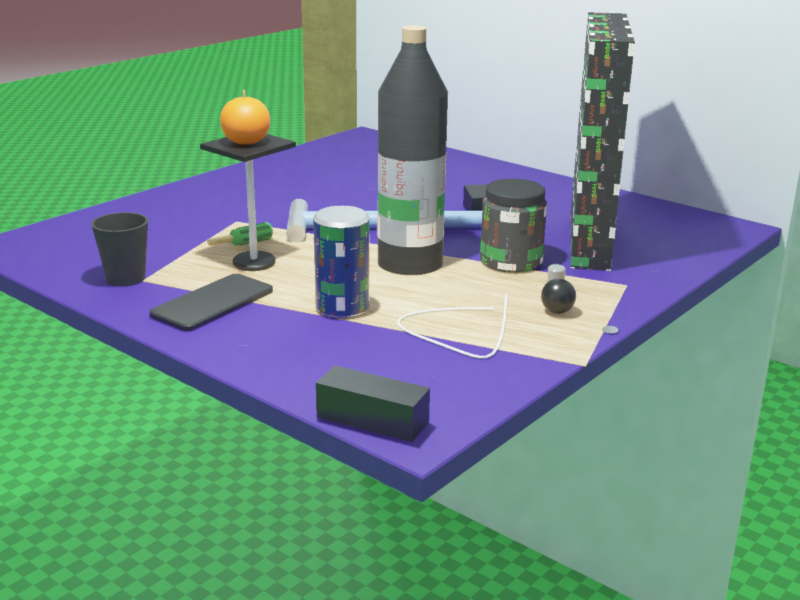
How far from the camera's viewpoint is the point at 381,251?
4.492 feet

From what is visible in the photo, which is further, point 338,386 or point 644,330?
point 644,330

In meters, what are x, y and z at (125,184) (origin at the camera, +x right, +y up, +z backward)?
(-1.090, 0.459, -4.122)

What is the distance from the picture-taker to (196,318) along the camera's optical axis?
3.989 ft

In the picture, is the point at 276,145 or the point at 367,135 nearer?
the point at 276,145

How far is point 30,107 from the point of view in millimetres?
5190

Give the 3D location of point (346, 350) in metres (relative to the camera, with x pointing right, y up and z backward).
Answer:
(-0.060, -0.057, -1.166)

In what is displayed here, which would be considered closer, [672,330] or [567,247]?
[567,247]

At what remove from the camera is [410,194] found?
1312 mm

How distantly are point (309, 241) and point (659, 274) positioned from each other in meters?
0.48

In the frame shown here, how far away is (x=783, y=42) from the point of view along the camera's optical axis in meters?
1.45

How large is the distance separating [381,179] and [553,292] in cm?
26.9

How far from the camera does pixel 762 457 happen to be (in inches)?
94.41

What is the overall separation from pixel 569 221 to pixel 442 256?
0.27 m

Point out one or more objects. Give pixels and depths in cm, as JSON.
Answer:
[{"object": "can", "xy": [342, 261], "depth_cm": 120.3}, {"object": "cup", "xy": [122, 247], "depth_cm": 128.7}]

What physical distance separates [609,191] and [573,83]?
41.0 cm

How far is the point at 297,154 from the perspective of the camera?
6.053 ft

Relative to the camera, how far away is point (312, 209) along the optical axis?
1586mm
